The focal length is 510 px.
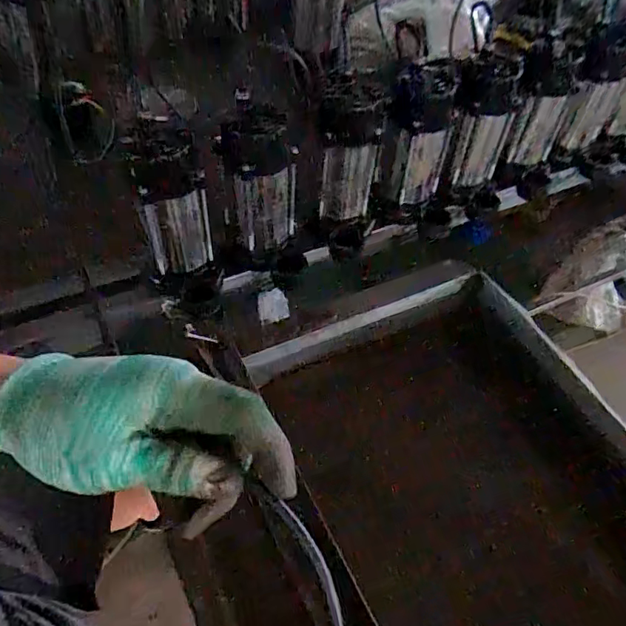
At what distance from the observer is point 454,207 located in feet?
3.142

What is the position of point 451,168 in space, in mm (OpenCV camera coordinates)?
(238, -249, 884)

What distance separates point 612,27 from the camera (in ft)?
2.861

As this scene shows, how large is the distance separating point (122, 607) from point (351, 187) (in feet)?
3.319

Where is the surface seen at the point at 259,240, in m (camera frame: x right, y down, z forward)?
(-0.083, -0.112, 0.791)

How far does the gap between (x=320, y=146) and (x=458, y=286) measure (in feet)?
1.053

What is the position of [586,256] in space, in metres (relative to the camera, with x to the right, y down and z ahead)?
(1.049, -0.217, 1.967)

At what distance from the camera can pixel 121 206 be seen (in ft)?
2.156

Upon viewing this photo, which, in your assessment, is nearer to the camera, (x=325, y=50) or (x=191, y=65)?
(x=191, y=65)

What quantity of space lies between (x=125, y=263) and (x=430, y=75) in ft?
1.716

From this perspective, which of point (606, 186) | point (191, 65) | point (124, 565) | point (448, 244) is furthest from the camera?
point (606, 186)

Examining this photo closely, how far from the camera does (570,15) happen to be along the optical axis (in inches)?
34.21

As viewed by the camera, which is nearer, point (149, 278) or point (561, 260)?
point (149, 278)

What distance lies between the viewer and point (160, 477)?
0.251m

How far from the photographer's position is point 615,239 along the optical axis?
197.5 cm

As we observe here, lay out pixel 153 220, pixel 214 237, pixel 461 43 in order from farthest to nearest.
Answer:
1. pixel 461 43
2. pixel 214 237
3. pixel 153 220

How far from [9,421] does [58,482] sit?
1.51 inches

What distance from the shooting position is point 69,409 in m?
0.252

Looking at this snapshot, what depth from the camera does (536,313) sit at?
5.619ft

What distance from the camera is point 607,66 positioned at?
89.6 cm

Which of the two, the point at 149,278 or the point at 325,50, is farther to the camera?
the point at 325,50

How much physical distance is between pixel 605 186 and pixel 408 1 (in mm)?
1044

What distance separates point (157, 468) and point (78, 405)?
1.97 inches
